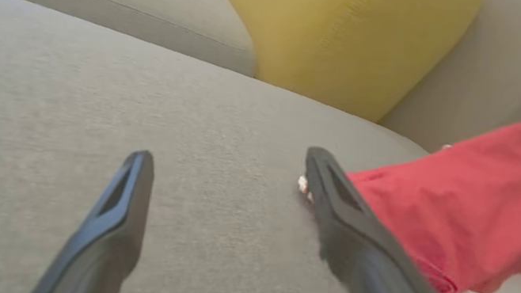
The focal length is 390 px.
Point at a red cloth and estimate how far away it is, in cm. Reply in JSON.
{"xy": [474, 208], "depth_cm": 26.0}
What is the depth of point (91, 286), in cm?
6.9
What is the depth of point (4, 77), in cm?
22.1
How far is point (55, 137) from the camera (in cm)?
20.6
